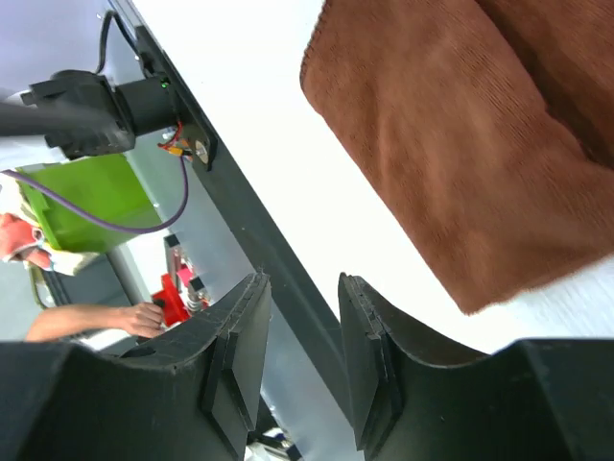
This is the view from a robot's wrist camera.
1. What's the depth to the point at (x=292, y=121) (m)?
0.289 meters
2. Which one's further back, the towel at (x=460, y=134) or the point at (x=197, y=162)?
the point at (x=197, y=162)
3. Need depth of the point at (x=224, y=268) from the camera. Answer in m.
0.647 meters
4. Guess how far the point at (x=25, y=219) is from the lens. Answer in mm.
1094 millimeters
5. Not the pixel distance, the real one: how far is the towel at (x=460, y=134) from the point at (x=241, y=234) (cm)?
38.3 centimeters
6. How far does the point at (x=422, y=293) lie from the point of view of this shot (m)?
0.247 meters
